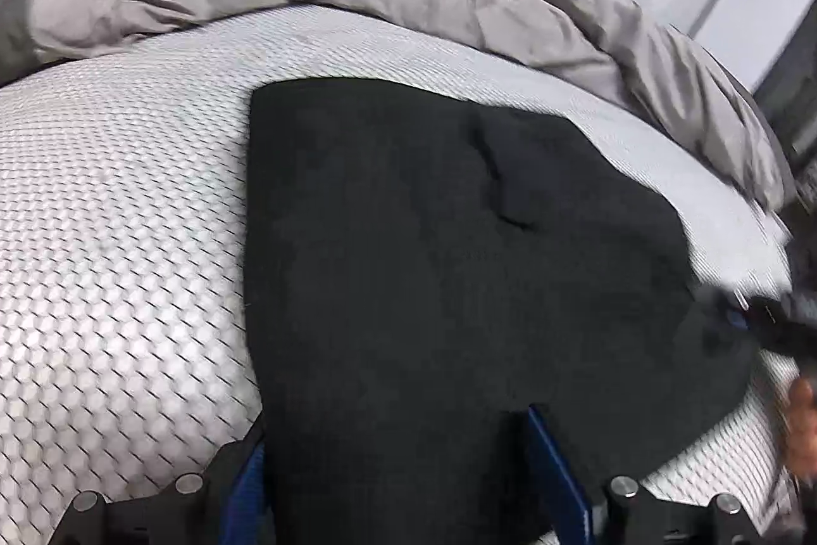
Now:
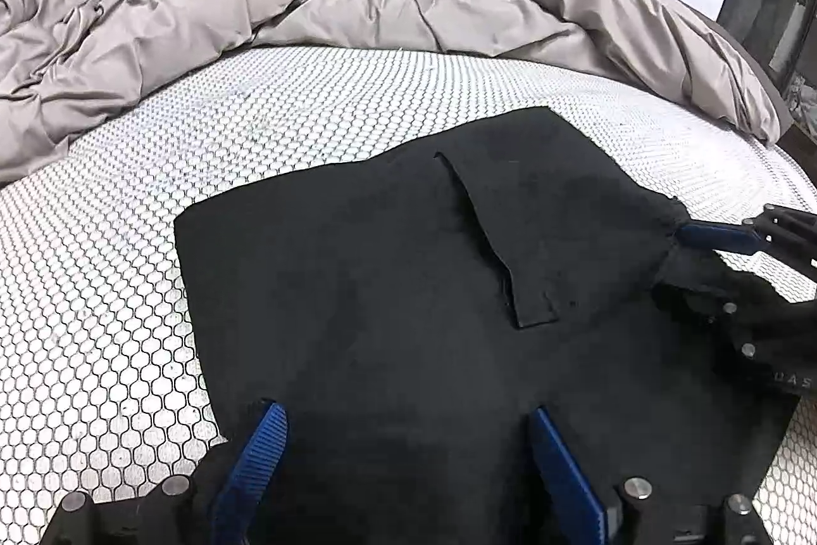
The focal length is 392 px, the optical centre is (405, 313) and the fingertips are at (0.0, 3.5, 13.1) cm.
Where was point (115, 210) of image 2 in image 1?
[174, 98]
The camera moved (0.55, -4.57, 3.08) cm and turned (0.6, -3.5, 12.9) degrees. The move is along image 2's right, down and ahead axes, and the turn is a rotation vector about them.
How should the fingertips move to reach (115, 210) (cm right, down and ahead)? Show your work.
In image 1: (174, 98)
Lens distortion: too large to triangulate
Estimated depth ≈ 19.4 cm
Right of the camera ≈ -18.6 cm
Down from the camera ≈ -6.6 cm
Offset = (right, down, depth) − fingertips = (-18.6, -6.6, 19.4) − (0.0, 3.5, 13.1) = (-18.6, -10.1, 6.3) cm
If I closed now, would that point be between the fingertips? no
